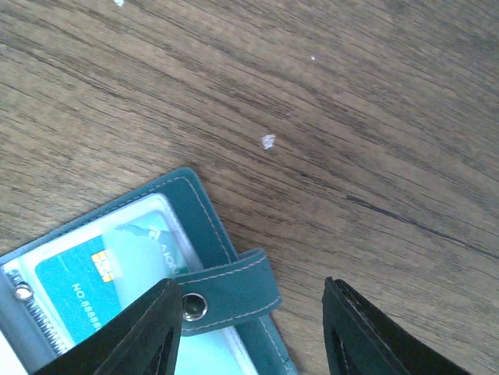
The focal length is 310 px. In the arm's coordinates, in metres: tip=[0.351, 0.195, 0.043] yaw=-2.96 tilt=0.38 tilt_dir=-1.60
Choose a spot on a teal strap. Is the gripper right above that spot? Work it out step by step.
Teal strap: at (239, 291)
Where the gripper would land: (251, 288)
Offset right in the image ≈ -0.004 m
Offset up in the image ≈ -0.001 m
Image right, in the arm's axes = (cos(yaw), sin(yaw)) = (cos(-2.96), sin(-2.96)) = (-0.984, -0.181)
Image up, in the arm's axes = (-sin(yaw), cos(yaw)) = (0.181, -0.984)
Move = offset right × image right + offset up × image up = -0.004 × (-0.984, -0.181) + (-0.001) × (0.181, -0.984) = (0.004, 0.002) m
New position = tip + move = (0.351, 0.195) + (0.004, 0.002) = (0.355, 0.197) m
Length of the move = √(0.004² + 0.002²) = 0.004 m
Lined up (within 0.02 m)? 0.004 < 0.02, so yes
